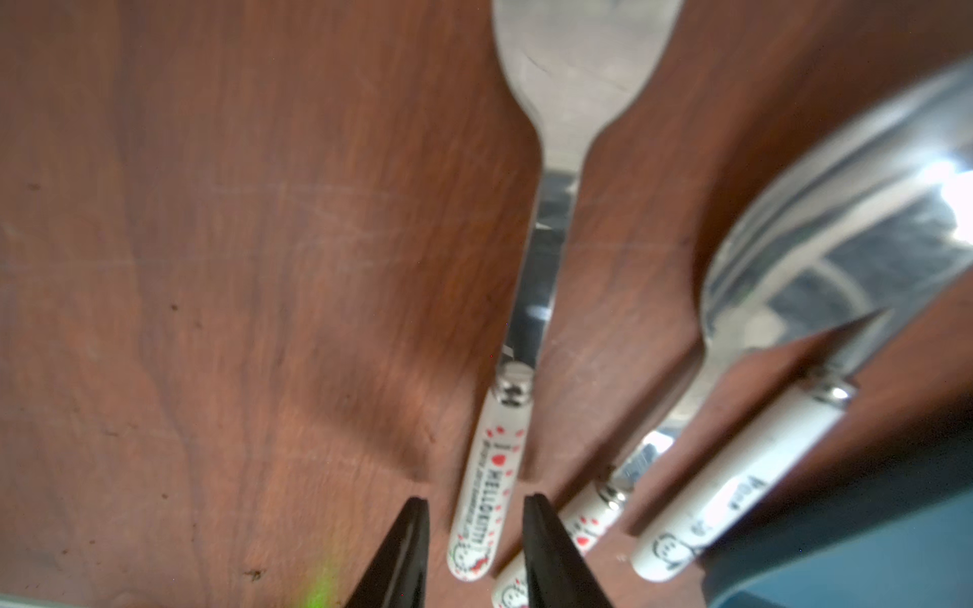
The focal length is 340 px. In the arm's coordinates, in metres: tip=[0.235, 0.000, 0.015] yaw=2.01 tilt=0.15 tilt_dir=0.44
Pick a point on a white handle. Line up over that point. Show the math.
White handle: at (481, 500)
Spot straight below the gripper: (482, 498)
Offset right in the picture ≈ 0.000 m
Offset up in the picture ≈ 0.008 m
Picture right, in the arm's axes = (cos(yaw), sin(yaw)) = (cos(2.01), sin(2.01)) = (-0.425, 0.905)
Picture up, in the arm's axes = (-sin(yaw), cos(yaw)) = (-0.905, -0.425)
Move = offset right × picture right + offset up × picture up = 0.000 × (-0.425, 0.905) + 0.008 × (-0.905, -0.425) = (-0.007, -0.003) m
New position = tip + move = (0.235, 0.000) + (-0.007, -0.003) = (0.228, -0.003) m
Distance to move = √((-0.007)² + (-0.003)²) = 0.008 m
Lined up already (within 0.02 m)? 0.008 < 0.02, so yes
